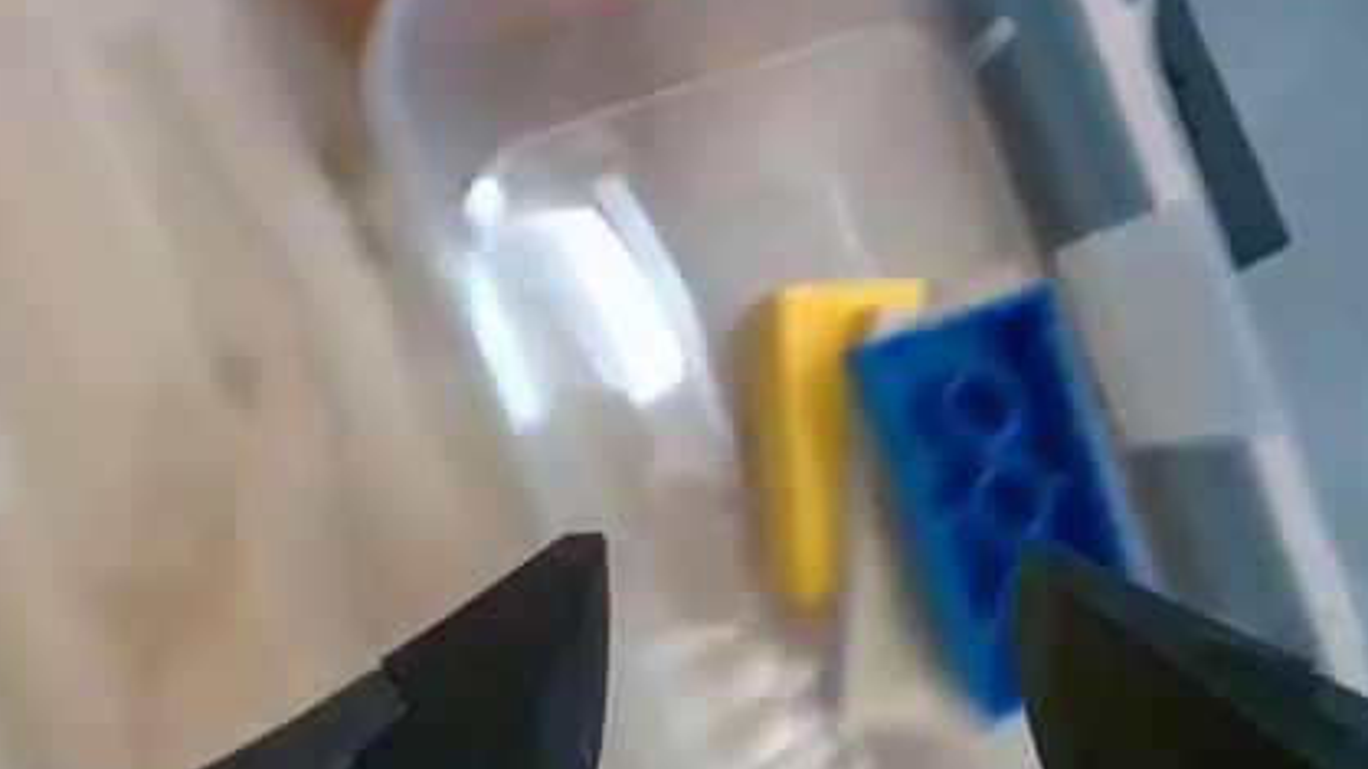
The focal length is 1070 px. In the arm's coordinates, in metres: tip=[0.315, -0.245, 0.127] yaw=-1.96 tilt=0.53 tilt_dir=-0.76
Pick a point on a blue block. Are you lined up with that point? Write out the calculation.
Blue block: pixel (990, 476)
Spot straight below the gripper: (645, 558)
Error right in the picture ~ 0.054 m
Error up in the picture ~ 0.016 m
Picture right, in the arm's axes = (cos(yaw), sin(yaw)) = (cos(-1.96), sin(-1.96)) = (-0.379, -0.925)
Picture up, in the arm's axes = (-sin(yaw), cos(yaw)) = (0.925, -0.379)
Move = error right * picture right + error up * picture up = 0.054 * (-0.379, -0.925) + 0.016 * (0.925, -0.379) = (-0.006, -0.056) m
Goal = tip + move = (0.315, -0.245) + (-0.006, -0.056) = (0.309, -0.301) m
Distance to move = sqrt((-0.006)**2 + (-0.056)**2) = 0.056 m
Lined up (within 0.02 m)? 0.056 >= 0.02, so no
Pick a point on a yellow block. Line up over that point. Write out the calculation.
Yellow block: pixel (813, 430)
Spot straight below the gripper: (645, 558)
Error right in the picture ~ 0.027 m
Error up in the picture ~ 0.025 m
Picture right, in the arm's axes = (cos(yaw), sin(yaw)) = (cos(-1.96), sin(-1.96)) = (-0.379, -0.925)
Picture up, in the arm's axes = (-sin(yaw), cos(yaw)) = (0.925, -0.379)
Move = error right * picture right + error up * picture up = 0.027 * (-0.379, -0.925) + 0.025 * (0.925, -0.379) = (0.013, -0.034) m
Goal = tip + move = (0.315, -0.245) + (0.013, -0.034) = (0.328, -0.279) m
Distance to move = sqrt(0.013**2 + (-0.034)**2) = 0.036 m
Lined up to begin with (within 0.02 m)? 0.036 >= 0.02, so no
